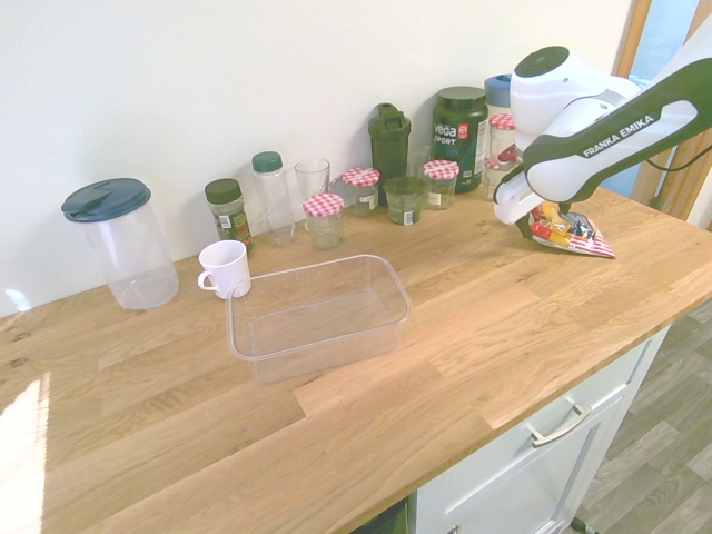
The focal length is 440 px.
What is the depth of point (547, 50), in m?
0.571
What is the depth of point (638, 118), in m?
0.421
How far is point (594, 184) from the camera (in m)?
0.507
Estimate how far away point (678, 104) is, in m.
0.392
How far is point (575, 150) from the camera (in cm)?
49.0
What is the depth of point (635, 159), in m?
0.453
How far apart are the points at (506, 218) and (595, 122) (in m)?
0.268
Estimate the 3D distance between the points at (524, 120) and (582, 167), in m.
0.146
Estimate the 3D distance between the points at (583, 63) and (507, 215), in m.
0.242
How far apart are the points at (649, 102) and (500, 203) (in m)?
0.311
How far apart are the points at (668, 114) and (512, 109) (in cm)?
24.4
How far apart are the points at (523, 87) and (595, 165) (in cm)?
15.9
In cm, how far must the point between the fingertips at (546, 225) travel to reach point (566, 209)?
4.4
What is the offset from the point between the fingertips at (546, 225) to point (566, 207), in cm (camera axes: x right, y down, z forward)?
2.9, -3.1, -1.8
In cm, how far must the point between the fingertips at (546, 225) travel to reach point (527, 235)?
5.6
